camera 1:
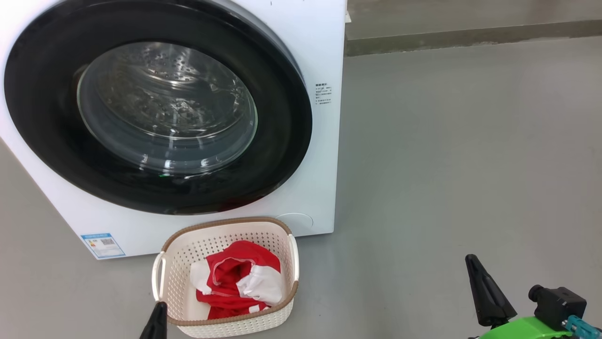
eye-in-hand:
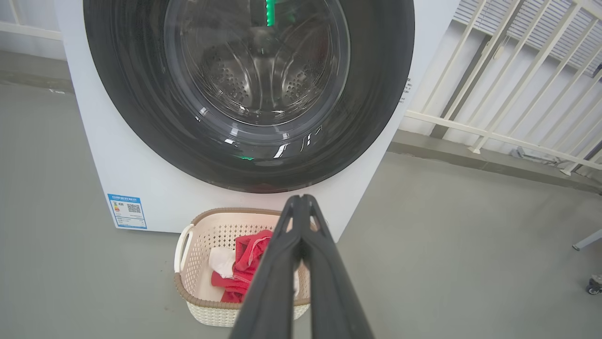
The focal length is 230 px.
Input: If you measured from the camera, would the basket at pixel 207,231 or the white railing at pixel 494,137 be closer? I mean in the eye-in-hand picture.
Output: Looking at the basket at pixel 207,231 and the white railing at pixel 494,137, the camera sits closer to the basket.
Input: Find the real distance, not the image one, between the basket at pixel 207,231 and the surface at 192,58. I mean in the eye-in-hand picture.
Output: The segment joining the basket at pixel 207,231 and the surface at 192,58 has a length of 37.3 cm.
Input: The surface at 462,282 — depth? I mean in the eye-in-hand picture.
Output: Along the camera's viewing axis, the surface at 462,282 is 75.8 cm out.
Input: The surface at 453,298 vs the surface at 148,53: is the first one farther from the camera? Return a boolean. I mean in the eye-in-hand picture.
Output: True
